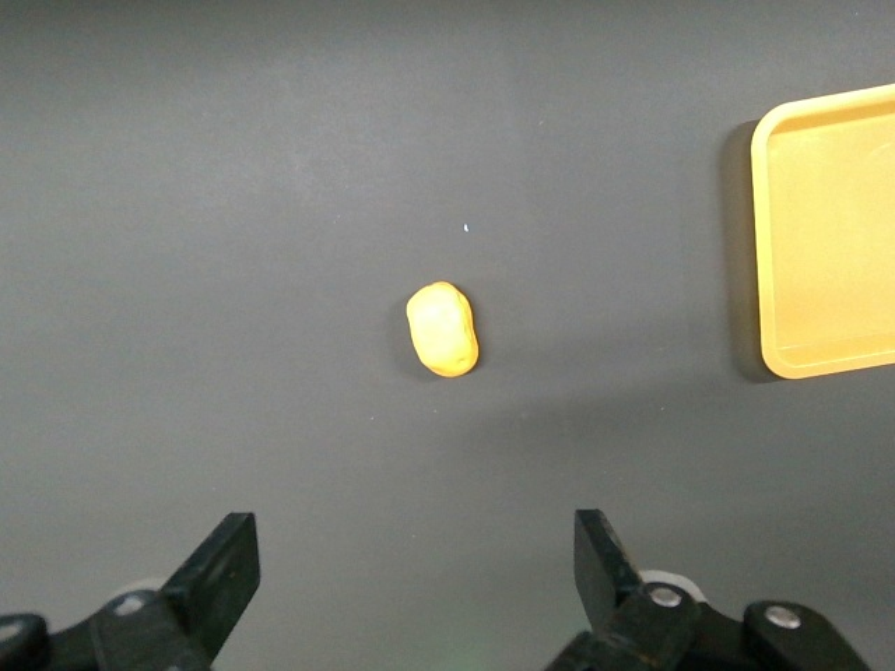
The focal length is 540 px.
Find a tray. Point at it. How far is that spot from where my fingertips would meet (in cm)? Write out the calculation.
Where the fingertips would meet: at (417, 546), depth ≈ 16.4 cm
Tray: at (821, 150), depth ≈ 52.1 cm
Forward = object depth − fingertip depth = 52.1 − 16.4 = 35.7 cm
Right of the fingertips ≈ 36.9 cm
Down from the fingertips ≈ -24.8 cm
Straight-line distance = √(forward² + right² + down²) = √(35.7² + 36.9² + (-24.8)²) = 57.0 cm
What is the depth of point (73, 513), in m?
0.596
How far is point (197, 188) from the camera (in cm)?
52.6
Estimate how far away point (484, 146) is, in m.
0.521
